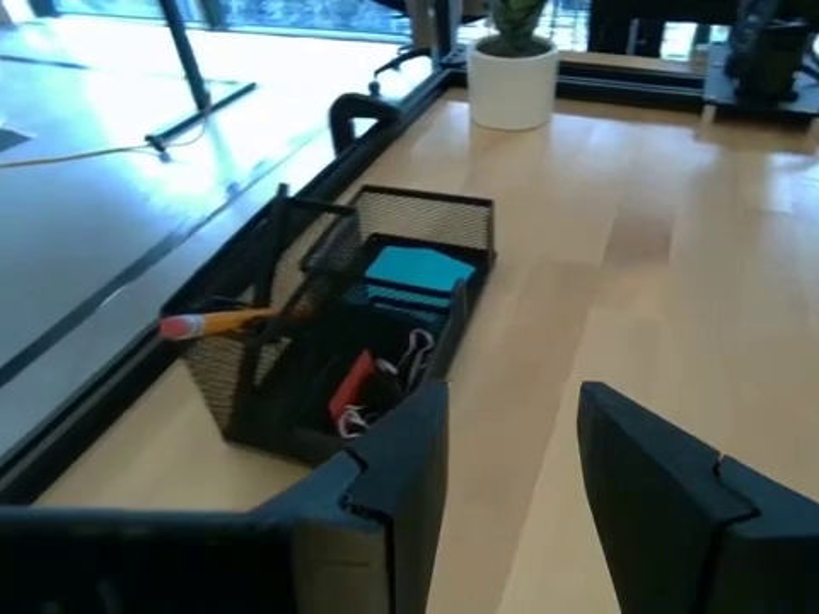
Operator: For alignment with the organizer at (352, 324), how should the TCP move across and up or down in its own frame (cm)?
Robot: 7.4 cm left and 6.6 cm down.
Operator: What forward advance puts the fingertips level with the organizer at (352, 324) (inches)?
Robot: 8.5 in.
